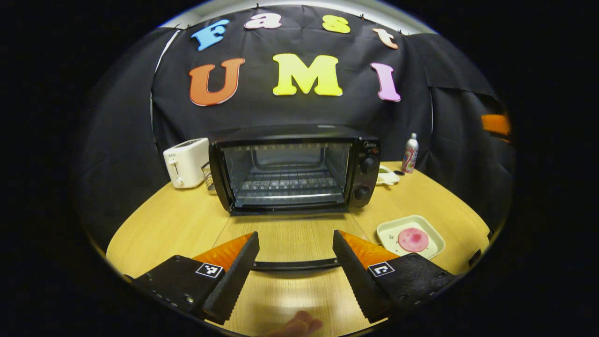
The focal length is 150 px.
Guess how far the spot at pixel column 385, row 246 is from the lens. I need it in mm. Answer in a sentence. Looking through the camera, the spot at pixel column 385, row 246 is about 197mm away.
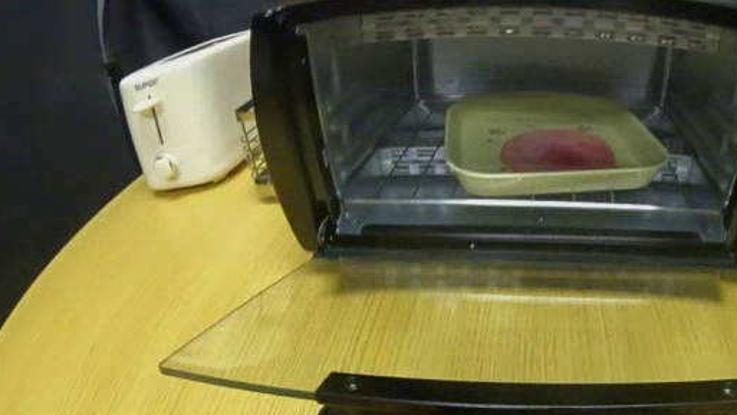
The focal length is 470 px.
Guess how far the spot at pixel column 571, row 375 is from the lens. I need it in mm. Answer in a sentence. Looking through the camera, the spot at pixel column 571, row 375 is about 182mm away.
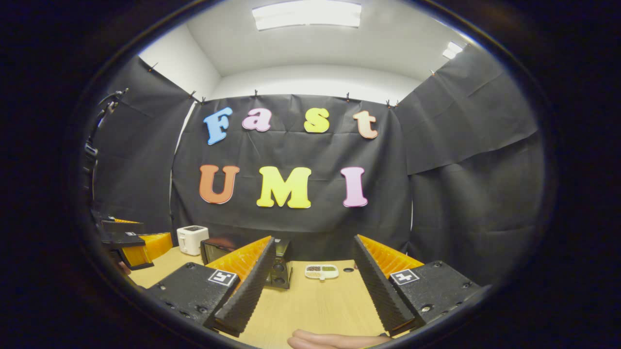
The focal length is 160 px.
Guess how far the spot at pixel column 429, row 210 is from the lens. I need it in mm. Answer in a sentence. Looking through the camera, the spot at pixel column 429, row 210 is about 763mm away.
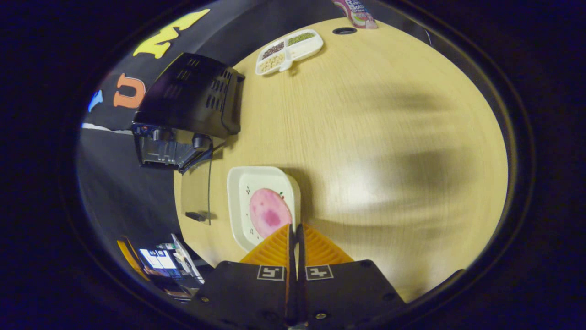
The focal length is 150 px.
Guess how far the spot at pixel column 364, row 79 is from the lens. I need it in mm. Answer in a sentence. Looking through the camera, the spot at pixel column 364, row 79 is about 131mm away.
